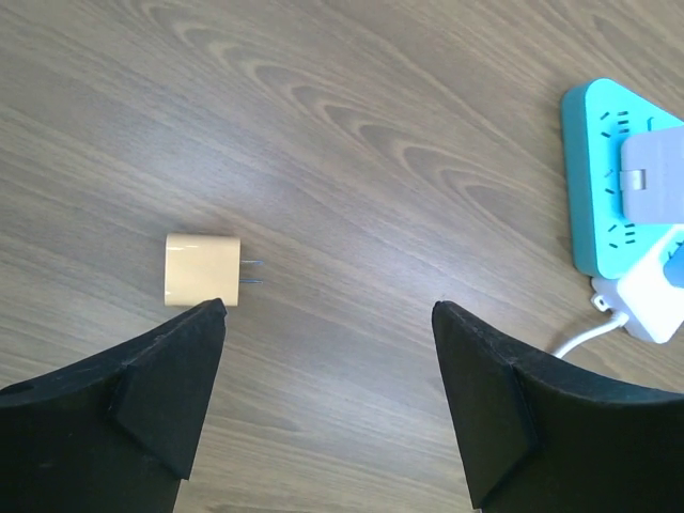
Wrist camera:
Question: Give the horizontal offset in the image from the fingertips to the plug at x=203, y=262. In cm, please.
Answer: Left: 7.6 cm

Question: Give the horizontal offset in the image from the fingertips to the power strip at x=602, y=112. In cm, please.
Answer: Right: 19.4 cm

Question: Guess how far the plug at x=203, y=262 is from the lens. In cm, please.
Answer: 24.2 cm

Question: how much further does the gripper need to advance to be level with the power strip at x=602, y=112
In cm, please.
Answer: 19.2 cm

